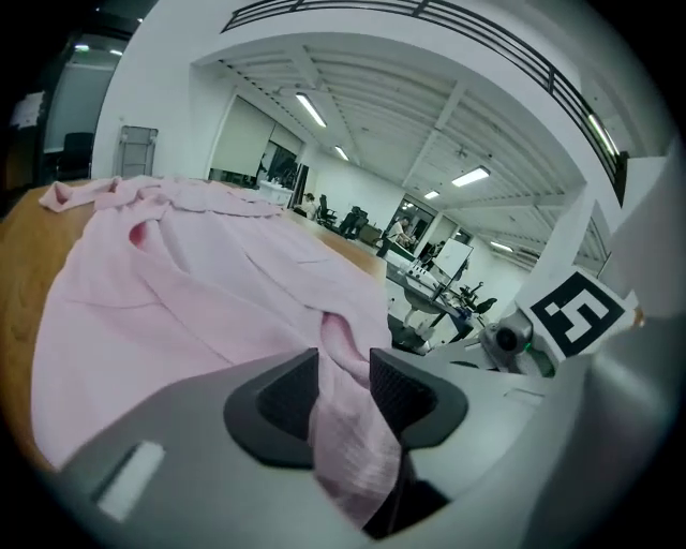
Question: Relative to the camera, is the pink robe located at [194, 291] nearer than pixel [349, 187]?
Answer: Yes

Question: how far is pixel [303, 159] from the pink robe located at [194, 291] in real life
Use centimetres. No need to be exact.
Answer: About 691 centimetres.

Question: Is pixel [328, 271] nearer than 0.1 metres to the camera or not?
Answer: No

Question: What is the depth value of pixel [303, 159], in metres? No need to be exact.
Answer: 5.39 metres or so.

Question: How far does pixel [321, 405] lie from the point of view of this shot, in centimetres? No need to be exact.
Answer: Somewhere near 11 centimetres.

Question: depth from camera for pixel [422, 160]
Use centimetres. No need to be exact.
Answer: Maybe 299 centimetres.

